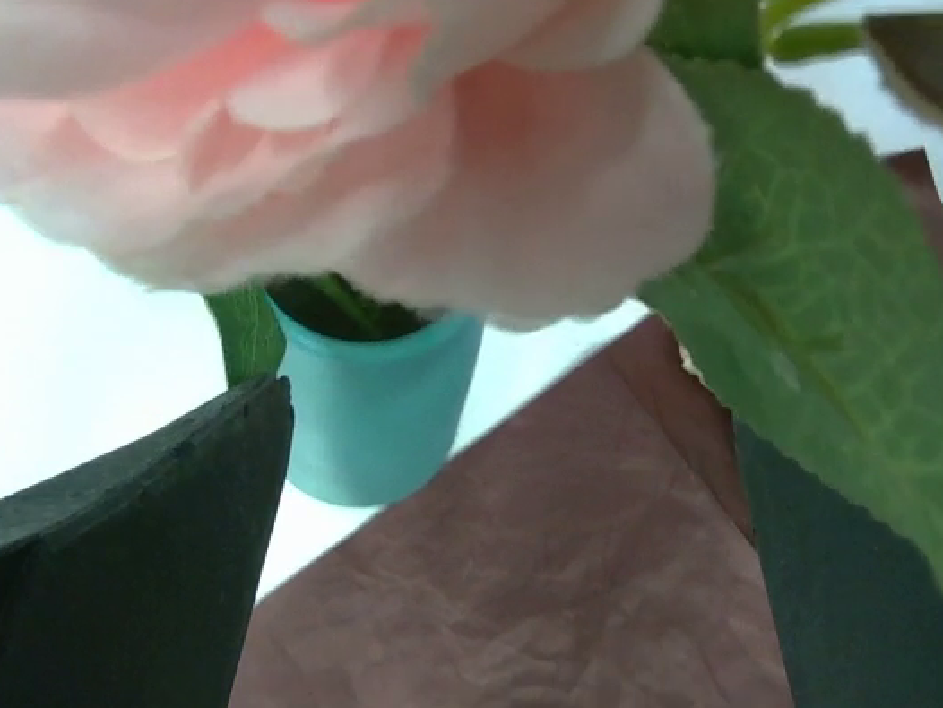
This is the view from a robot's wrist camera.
Prompt: Tell me the distance between the camera and the teal vase at (x=377, y=391).
Options: 0.229 meters | 0.114 meters
Response: 0.229 meters

Prompt: Which way is the teal vase at (x=377, y=391), left or right of the gripper jaws?
Options: right | left
Response: left

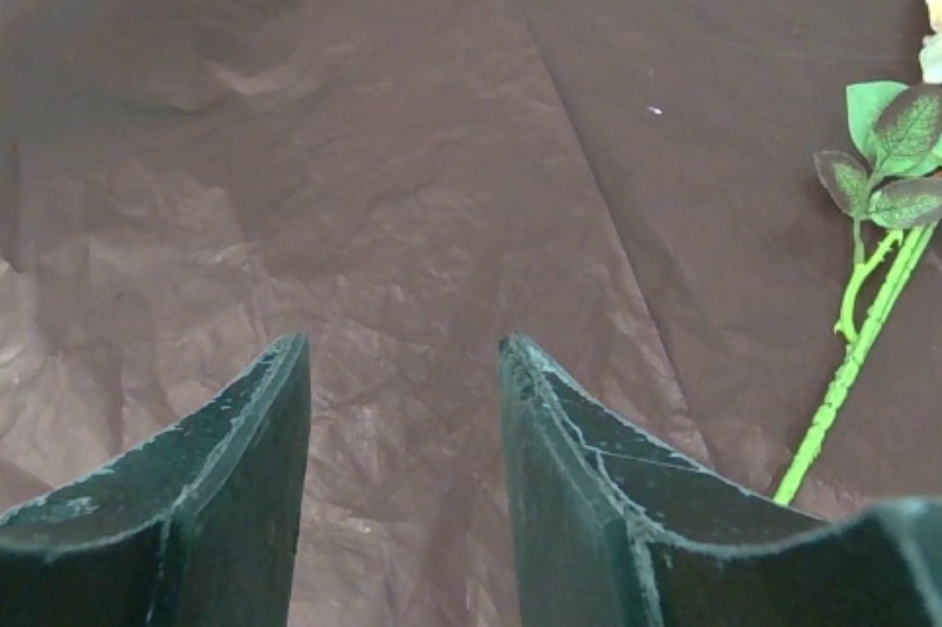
Prompt: Tell me the distance between the camera and the green flower stem at (x=917, y=237).
Options: 0.150 meters | 0.305 meters | 0.073 meters | 0.036 meters
Response: 0.305 meters

Prompt: Which way is the green flower stem at (x=917, y=237), left or right of the gripper jaws?
Options: right | left
Response: right

